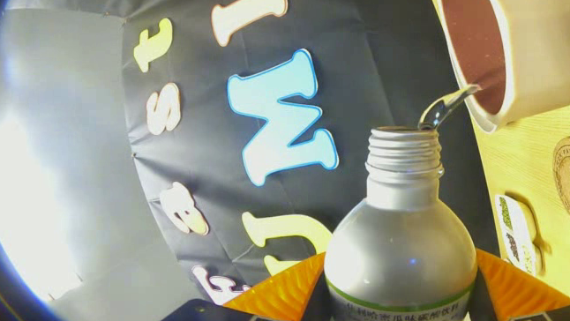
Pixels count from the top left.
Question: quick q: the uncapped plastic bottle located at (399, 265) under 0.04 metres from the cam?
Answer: no

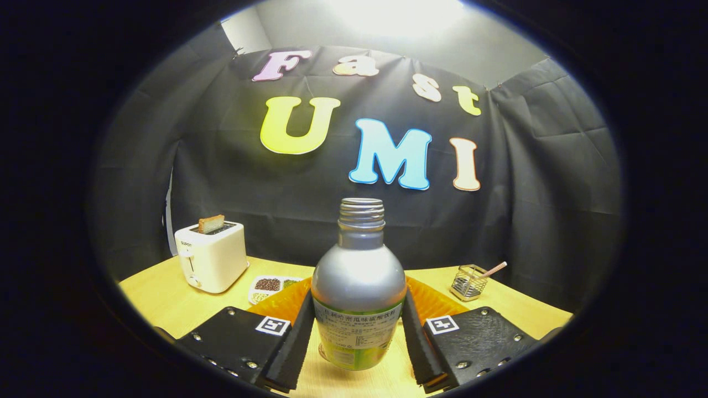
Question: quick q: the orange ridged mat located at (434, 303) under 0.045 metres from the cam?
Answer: no

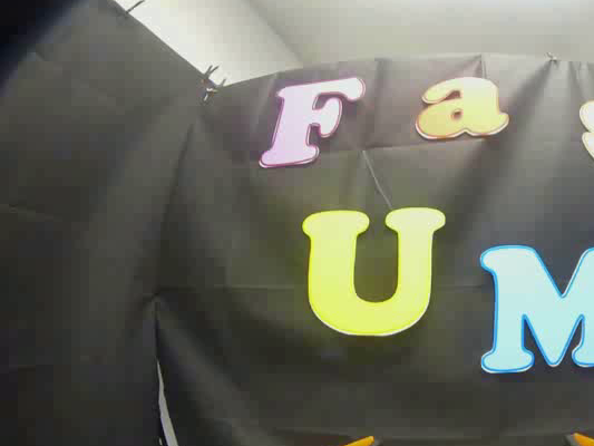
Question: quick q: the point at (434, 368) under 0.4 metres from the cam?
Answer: no

